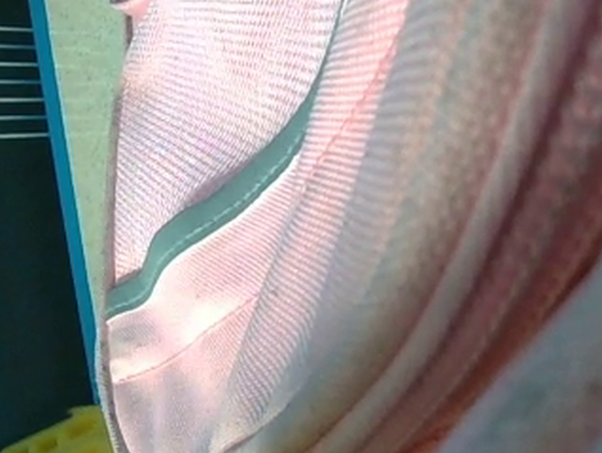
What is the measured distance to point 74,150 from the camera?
0.69m

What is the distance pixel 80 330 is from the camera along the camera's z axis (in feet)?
2.54

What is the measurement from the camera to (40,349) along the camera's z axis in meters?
0.75

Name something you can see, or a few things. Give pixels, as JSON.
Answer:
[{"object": "pink fabric", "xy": [510, 271]}]

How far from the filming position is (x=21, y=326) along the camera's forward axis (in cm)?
74.6

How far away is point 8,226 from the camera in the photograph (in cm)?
75.5

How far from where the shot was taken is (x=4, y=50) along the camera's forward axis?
77.8 centimetres

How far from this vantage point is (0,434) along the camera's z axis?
72.1cm
